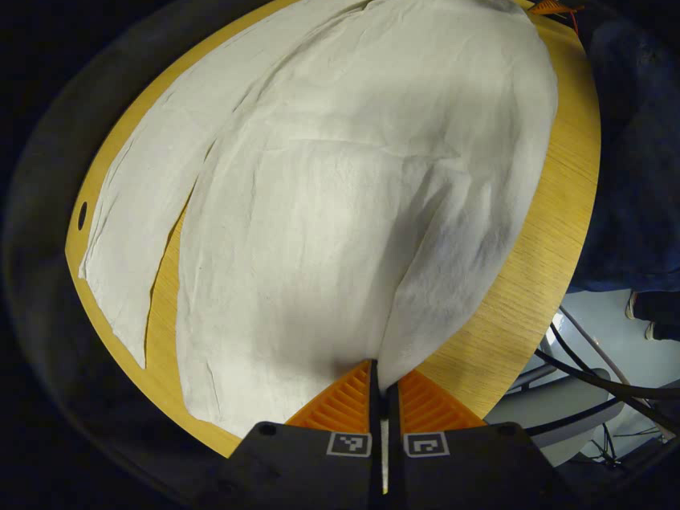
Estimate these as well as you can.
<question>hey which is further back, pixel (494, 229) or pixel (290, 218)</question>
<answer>pixel (290, 218)</answer>
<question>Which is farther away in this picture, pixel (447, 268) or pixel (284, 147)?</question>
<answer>pixel (284, 147)</answer>
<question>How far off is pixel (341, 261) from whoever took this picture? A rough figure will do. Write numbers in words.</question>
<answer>five inches</answer>
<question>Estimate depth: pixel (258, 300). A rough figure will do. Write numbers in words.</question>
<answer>five inches</answer>
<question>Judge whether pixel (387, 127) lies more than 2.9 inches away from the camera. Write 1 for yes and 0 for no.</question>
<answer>1</answer>
